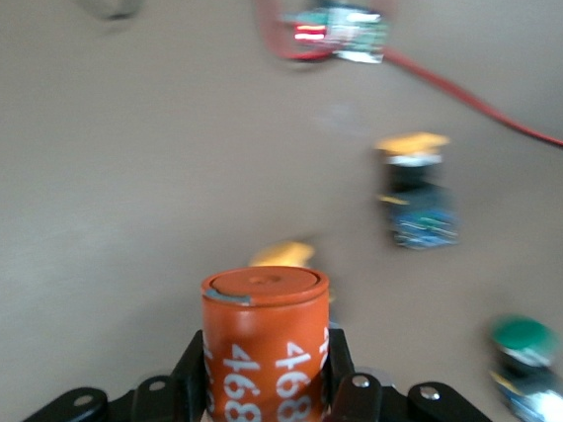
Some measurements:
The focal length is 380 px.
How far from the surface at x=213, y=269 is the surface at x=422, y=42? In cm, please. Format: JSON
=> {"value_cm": 23.0}
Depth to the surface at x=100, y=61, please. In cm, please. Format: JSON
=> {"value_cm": 27.7}
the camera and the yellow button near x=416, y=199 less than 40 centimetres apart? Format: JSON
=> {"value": true}
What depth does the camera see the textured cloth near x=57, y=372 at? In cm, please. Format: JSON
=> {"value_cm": null}
